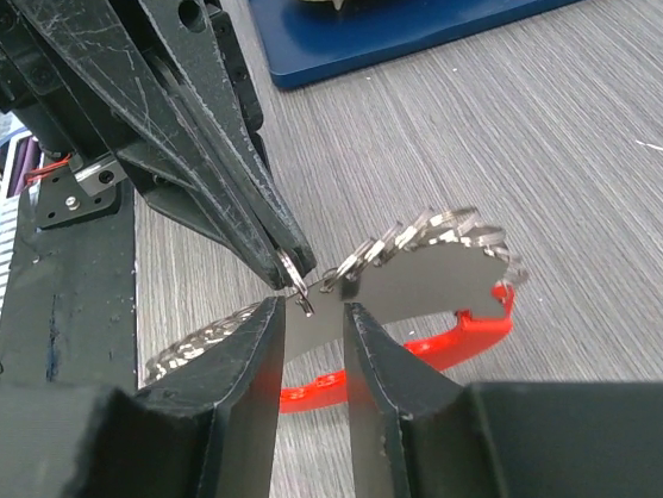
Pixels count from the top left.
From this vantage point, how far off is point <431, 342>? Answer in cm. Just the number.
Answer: 18.2
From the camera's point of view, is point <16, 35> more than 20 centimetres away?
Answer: no
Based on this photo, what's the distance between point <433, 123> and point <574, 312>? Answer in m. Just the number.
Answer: 0.176
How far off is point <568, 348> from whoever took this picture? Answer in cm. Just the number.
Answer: 25.7
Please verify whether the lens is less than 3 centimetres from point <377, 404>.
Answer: no
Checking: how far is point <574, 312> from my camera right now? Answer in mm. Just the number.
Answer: 268
